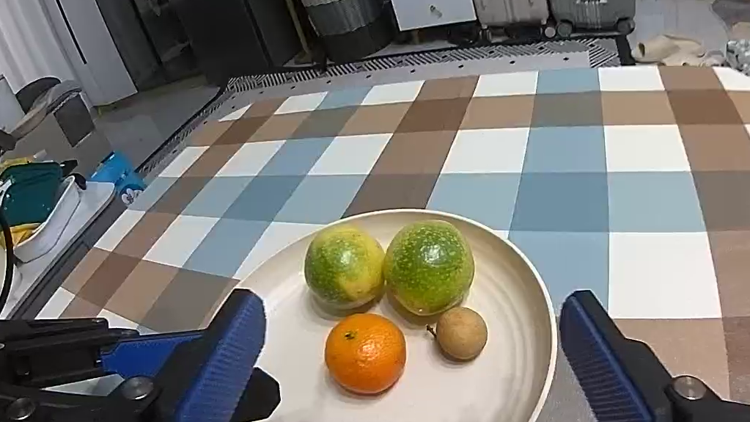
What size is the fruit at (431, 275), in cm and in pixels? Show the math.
True size ≈ 5.0 cm
Endpoints: (411, 224), (445, 309)
Size in the image = √((445 - 411)² + (309 - 224)²) = 92 px
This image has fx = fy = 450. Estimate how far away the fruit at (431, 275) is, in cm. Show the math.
Depth = focal length · true size / size in the image = 450 · 5.0 / 92 = 24.5 cm
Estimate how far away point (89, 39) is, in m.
2.729
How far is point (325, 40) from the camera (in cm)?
219.1
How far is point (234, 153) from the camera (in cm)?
51.1
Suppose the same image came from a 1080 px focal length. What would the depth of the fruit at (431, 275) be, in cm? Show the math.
Depth = focal length · true size / size in the image = 1080 · 5.0 / 92 = 58.7 cm
